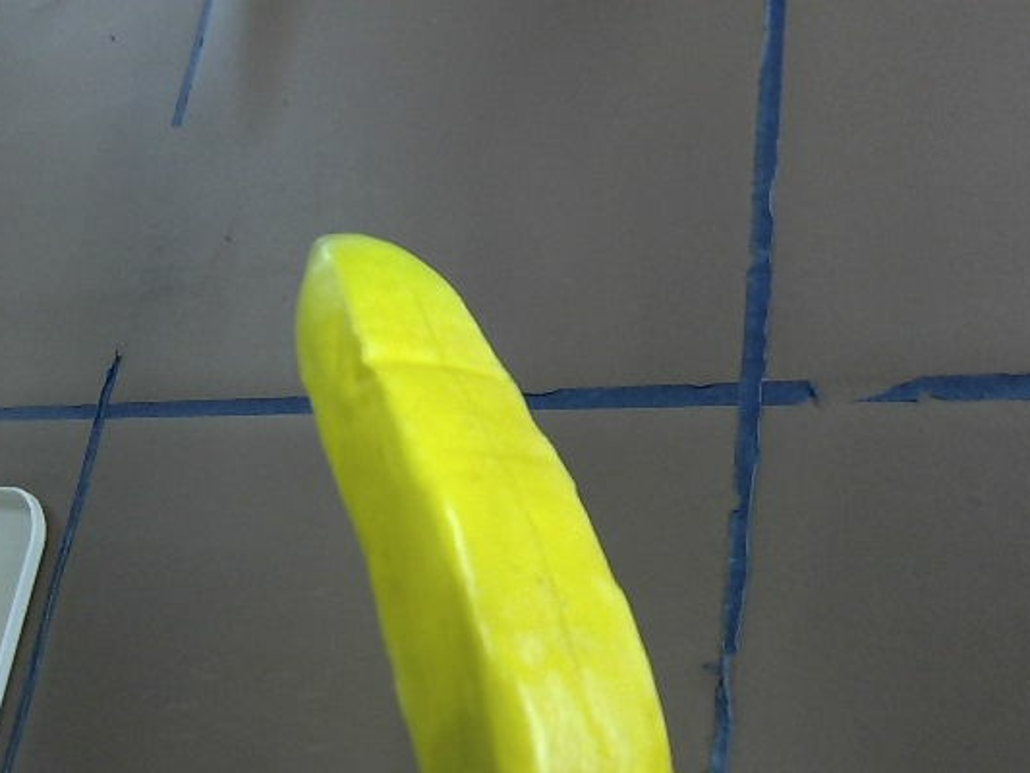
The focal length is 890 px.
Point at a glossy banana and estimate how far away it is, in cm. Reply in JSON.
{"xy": [530, 704], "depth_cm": 11.5}
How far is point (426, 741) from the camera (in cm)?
12.8
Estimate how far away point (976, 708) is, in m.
0.295
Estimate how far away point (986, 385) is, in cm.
32.1
